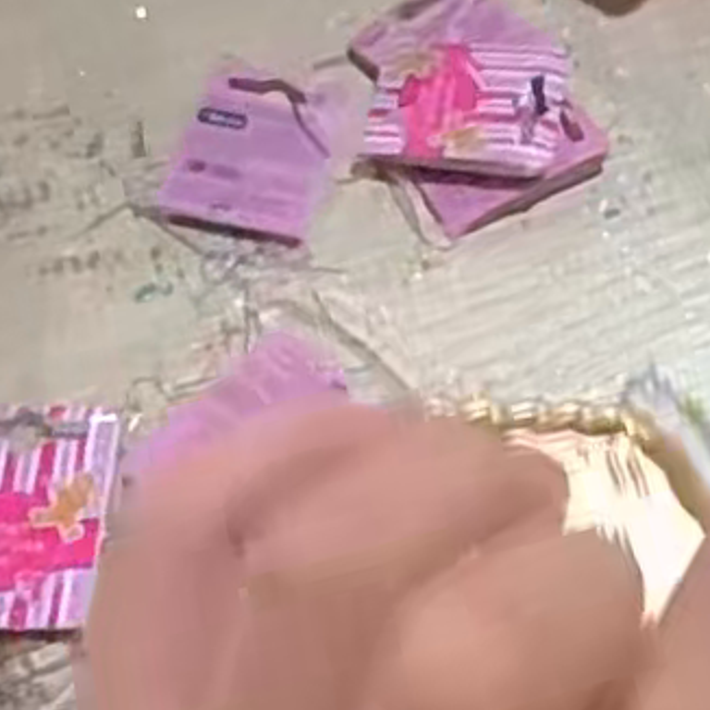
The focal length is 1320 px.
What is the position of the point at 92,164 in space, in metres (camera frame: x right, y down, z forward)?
(-0.078, -0.058, 0.402)

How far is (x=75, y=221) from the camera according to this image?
1.290 feet

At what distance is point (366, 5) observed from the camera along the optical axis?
1.396 ft

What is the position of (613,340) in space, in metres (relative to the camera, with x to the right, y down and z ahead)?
(0.073, -0.004, 0.371)

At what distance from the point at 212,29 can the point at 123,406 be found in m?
0.13

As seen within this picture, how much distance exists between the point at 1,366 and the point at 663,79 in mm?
218

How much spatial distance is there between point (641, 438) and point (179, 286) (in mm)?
225

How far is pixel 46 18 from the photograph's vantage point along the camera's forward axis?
0.43m

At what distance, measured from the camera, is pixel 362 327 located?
376 mm

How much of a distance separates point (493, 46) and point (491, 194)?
51 millimetres

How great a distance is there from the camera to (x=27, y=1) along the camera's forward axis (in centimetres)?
43.3

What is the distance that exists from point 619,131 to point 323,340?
0.384ft

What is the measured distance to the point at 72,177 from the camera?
0.40 m

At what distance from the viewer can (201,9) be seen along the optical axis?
1.410 ft

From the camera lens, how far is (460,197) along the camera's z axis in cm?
39.1

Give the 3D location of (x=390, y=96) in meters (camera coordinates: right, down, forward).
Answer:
(0.011, -0.079, 0.401)

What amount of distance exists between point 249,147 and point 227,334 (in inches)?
2.35

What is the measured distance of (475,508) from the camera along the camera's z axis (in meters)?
0.15
